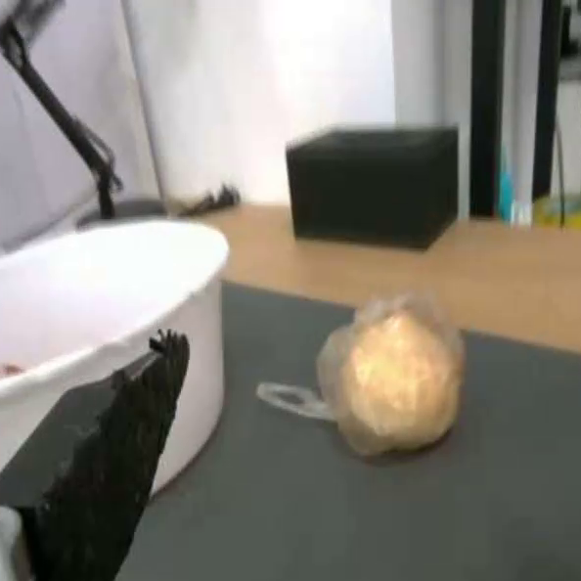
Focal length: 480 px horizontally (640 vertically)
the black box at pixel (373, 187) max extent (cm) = 22.4
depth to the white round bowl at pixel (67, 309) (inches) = 16.2
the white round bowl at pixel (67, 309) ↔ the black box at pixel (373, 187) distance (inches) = 13.8
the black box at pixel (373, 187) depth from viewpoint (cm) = 58.8
